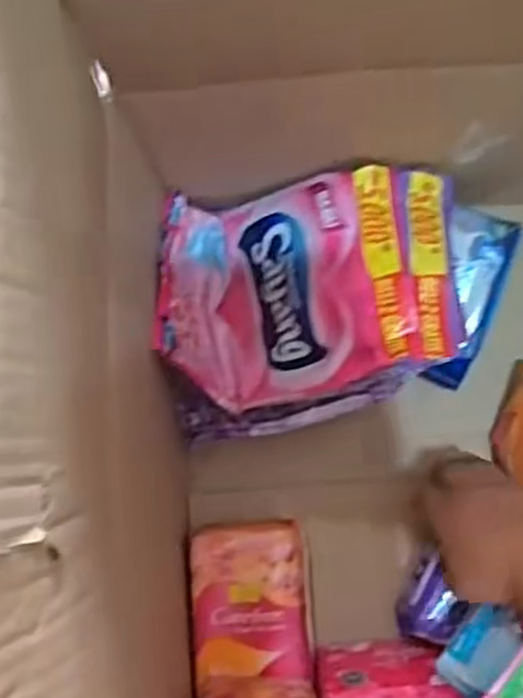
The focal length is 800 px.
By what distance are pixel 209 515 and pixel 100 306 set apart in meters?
0.565

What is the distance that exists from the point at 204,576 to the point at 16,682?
0.314 m

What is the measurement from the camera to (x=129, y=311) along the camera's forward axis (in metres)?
0.450

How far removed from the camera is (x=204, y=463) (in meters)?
0.901

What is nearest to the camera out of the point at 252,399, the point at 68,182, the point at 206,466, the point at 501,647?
the point at 68,182

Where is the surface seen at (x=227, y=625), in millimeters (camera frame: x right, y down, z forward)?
(-24, 194, 551)

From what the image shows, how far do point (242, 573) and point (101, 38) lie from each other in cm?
36.1

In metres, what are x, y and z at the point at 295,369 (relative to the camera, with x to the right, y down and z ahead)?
(0.023, 0.013, 0.514)

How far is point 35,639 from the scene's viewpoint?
258mm

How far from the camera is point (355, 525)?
918mm

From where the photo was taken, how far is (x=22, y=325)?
0.257 m

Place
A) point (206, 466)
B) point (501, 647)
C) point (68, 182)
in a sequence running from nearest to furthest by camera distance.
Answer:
point (68, 182)
point (501, 647)
point (206, 466)

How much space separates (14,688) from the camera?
0.804 ft

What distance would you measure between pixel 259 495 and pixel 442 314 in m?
0.459

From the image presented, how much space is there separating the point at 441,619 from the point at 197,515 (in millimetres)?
399

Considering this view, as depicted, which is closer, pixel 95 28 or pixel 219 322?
pixel 95 28

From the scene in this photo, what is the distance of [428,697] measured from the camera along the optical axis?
1.701ft

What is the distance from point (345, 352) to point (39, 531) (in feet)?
0.905

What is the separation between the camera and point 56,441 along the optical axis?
0.282 metres

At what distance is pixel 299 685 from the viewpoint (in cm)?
54.1

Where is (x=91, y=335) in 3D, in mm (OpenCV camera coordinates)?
(-73, -6, 348)

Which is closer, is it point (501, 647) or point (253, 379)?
point (501, 647)
